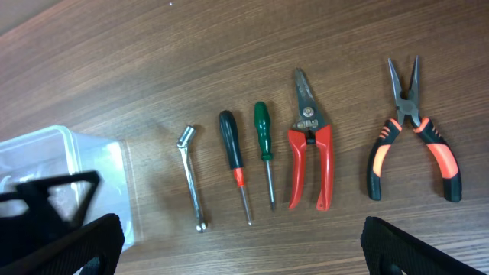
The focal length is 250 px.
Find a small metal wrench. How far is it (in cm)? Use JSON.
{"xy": [187, 136], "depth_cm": 33.7}
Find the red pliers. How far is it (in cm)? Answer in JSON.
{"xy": [309, 132], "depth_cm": 29.7}
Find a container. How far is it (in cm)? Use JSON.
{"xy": [89, 150], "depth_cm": 31.5}
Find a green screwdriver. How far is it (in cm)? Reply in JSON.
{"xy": [262, 118], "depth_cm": 30.7}
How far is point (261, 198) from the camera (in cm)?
31.8
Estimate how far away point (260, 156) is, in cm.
31.2
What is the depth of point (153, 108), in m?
0.371
